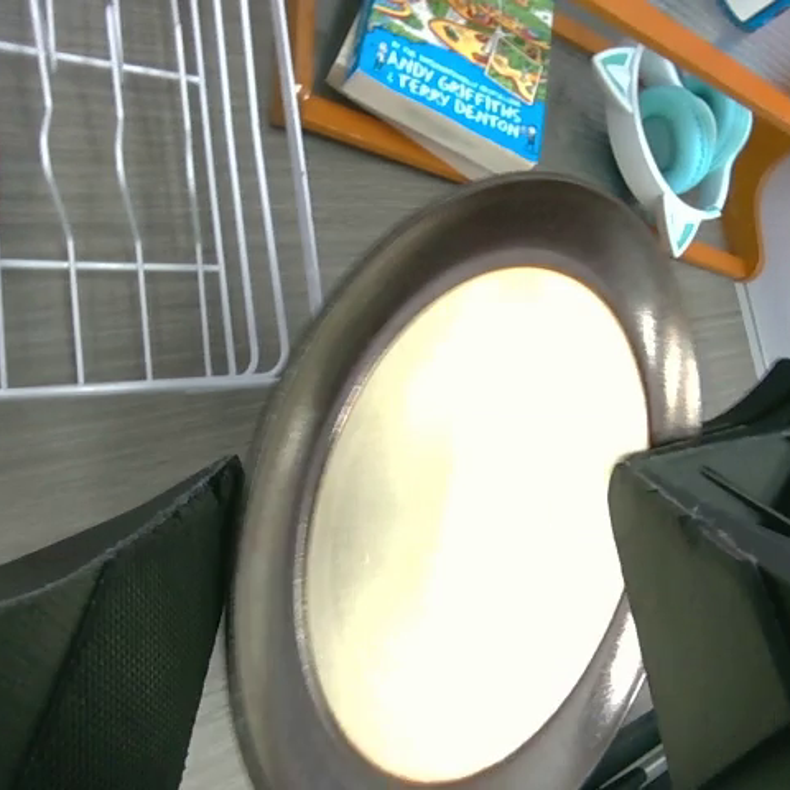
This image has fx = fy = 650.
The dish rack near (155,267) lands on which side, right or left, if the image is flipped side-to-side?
right

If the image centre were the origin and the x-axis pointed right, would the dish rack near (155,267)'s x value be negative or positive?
negative

